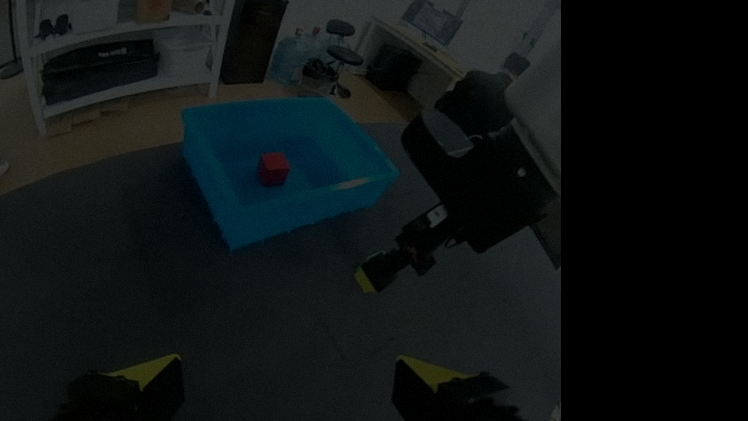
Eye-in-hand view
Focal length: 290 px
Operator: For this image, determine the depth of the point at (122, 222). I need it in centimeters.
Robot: 28.7cm, roughly.
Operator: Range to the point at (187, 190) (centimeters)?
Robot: I'd say 33.6cm.
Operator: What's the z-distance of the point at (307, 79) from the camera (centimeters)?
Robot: Somewhere near 191.7cm.
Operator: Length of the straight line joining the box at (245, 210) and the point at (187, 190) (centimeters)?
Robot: roughly 12.4cm
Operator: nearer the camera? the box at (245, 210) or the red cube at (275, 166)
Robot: That would be the box.
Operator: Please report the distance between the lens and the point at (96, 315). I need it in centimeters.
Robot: 21.8cm or so.
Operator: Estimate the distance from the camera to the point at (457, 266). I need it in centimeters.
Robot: It's roughly 38.0cm from the lens.
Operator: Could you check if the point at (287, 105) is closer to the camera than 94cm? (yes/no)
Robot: Yes.
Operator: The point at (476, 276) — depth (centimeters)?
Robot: About 38.1cm from the camera.
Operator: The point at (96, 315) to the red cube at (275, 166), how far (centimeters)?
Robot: ~25.3cm
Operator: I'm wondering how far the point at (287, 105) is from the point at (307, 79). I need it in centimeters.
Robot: Looks like 172.4cm.
